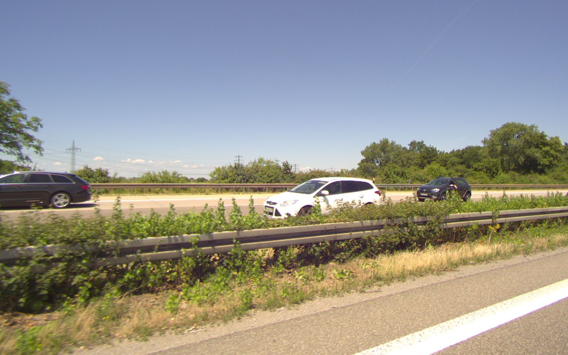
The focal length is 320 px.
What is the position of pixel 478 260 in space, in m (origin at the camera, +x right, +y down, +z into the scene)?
(3.51, 1.44, 5.92)

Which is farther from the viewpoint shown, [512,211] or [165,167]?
[165,167]

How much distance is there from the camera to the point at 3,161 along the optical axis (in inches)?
818

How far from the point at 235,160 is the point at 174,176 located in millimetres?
5369

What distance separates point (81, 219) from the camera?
3.77 m

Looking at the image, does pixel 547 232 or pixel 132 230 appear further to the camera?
pixel 547 232

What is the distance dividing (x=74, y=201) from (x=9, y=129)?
12179 mm

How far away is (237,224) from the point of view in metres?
4.61

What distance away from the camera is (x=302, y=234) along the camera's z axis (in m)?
5.23

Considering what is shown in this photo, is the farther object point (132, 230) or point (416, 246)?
point (416, 246)

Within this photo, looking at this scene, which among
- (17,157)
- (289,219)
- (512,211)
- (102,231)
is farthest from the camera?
(17,157)

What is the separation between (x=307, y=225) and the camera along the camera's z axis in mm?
5174

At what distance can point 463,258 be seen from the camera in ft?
19.3

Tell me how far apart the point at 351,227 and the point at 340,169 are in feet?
96.7

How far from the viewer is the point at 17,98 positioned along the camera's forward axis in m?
20.7

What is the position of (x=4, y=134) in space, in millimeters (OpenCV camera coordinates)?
(-18472, -2699, 20915)

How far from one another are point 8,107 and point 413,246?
24559 millimetres

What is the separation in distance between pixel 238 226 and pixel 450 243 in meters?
4.98

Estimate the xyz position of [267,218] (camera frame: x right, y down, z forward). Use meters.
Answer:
(-0.26, 0.62, 5.06)

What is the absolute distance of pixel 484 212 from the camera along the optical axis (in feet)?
26.5

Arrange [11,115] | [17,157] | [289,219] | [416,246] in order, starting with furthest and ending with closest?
1. [17,157]
2. [11,115]
3. [416,246]
4. [289,219]

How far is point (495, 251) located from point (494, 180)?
48.9m

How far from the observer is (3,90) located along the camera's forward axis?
65.7 ft
